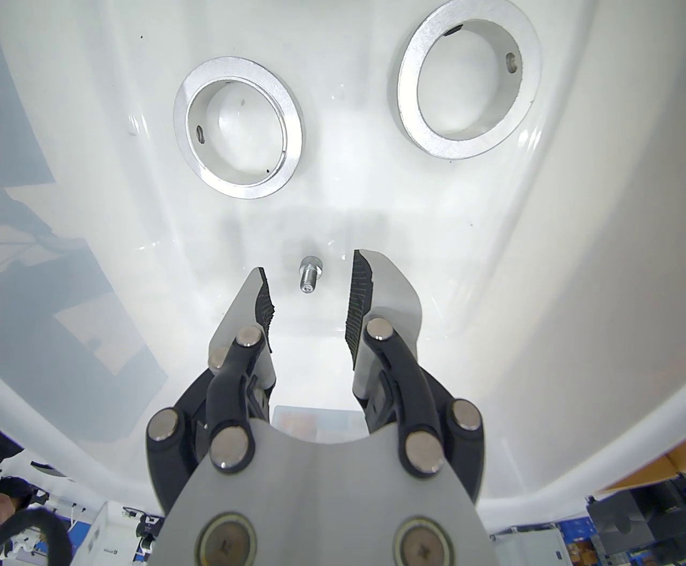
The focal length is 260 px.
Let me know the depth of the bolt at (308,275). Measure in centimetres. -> 13.7cm
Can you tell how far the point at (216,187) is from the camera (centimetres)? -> 10.9cm
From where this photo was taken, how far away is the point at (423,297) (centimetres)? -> 15.8cm
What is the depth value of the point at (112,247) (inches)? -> 5.8in
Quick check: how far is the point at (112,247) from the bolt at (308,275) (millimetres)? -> 116mm
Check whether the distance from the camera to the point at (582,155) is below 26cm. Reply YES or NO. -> YES
